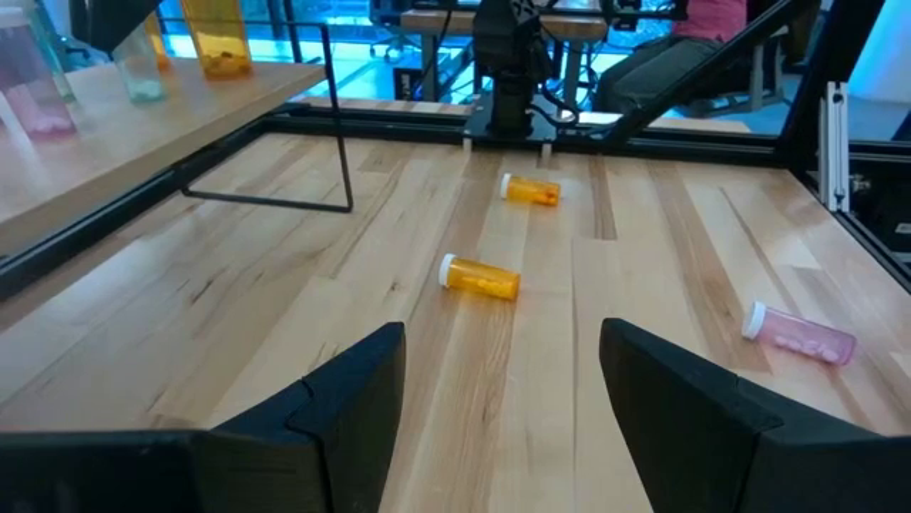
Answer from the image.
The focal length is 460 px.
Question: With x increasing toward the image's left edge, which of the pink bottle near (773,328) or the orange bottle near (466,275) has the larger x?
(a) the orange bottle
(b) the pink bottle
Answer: a

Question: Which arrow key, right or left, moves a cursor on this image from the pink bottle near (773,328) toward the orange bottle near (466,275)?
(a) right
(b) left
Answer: b

